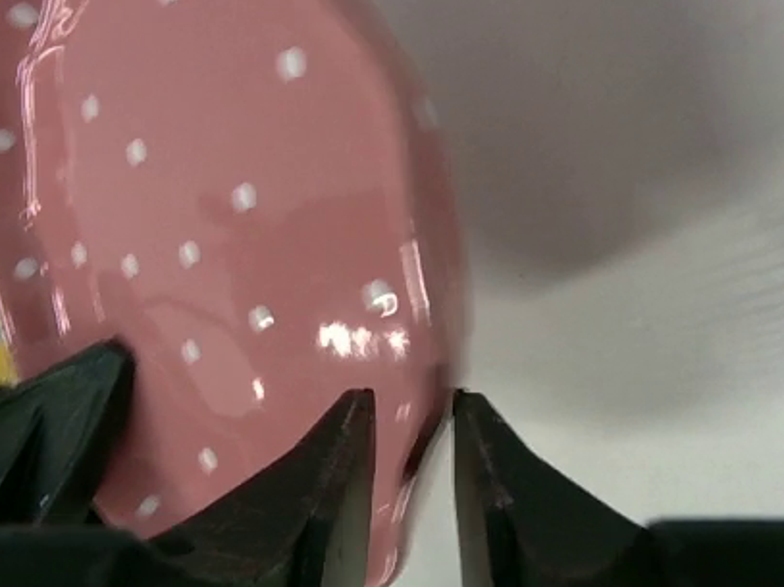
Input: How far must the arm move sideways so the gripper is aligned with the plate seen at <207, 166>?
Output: 2.0 inches to the left
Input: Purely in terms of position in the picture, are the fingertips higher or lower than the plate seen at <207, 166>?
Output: lower
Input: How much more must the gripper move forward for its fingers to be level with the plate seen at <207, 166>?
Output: 2.6 inches
